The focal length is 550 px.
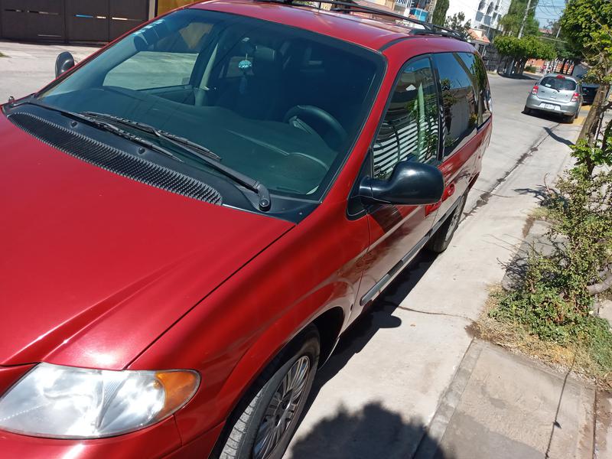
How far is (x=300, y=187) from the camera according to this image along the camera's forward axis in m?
2.39

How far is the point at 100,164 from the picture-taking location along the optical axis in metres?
2.31

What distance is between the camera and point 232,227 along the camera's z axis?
2.02 m

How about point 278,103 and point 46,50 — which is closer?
point 278,103

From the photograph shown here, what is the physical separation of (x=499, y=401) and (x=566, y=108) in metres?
17.5

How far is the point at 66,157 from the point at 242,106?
87cm

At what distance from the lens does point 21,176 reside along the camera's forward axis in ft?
7.23

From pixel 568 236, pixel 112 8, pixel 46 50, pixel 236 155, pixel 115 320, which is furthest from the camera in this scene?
pixel 112 8

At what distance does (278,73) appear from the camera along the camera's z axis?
9.37ft

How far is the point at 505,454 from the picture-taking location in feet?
9.78

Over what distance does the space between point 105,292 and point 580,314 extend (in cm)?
359

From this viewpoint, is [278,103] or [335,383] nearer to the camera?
[278,103]

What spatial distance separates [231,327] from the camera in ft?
5.88

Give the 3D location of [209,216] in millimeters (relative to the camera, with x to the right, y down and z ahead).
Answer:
(-358, -47, 2064)

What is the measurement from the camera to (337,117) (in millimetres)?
2672

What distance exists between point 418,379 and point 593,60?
15.2ft

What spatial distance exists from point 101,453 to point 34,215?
900 millimetres

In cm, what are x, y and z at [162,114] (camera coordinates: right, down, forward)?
(-70, -56, 270)

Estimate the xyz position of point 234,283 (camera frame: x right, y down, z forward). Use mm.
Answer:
(-237, 179, 1840)

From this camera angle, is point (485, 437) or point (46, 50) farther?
point (46, 50)

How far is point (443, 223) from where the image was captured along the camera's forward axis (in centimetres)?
495

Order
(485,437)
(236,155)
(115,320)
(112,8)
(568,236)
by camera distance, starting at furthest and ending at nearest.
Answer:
(112,8)
(568,236)
(485,437)
(236,155)
(115,320)

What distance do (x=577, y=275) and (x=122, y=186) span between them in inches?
130
